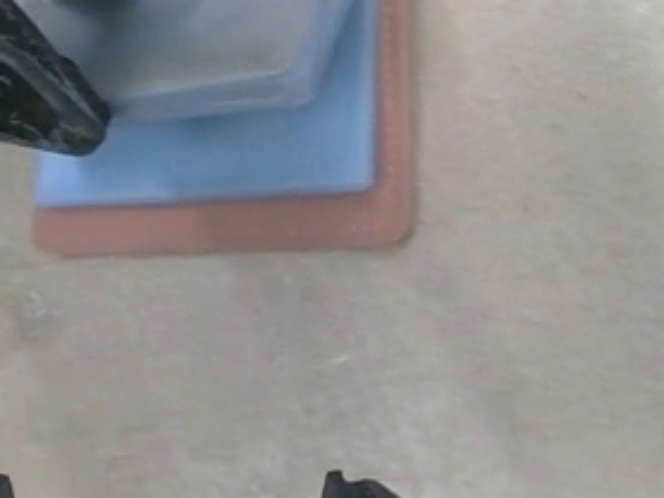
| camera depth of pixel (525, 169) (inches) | 9.2 |
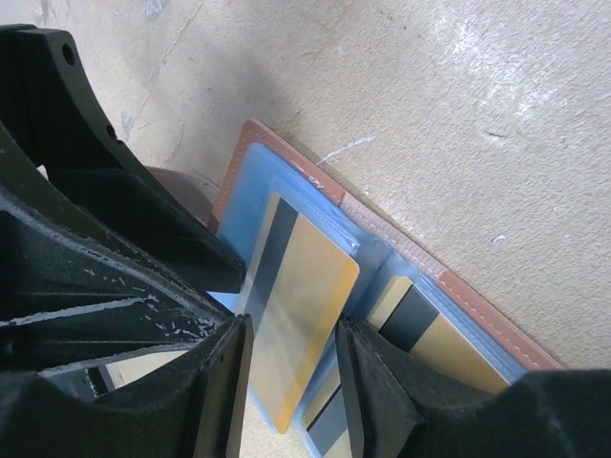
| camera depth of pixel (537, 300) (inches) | 4.6 |
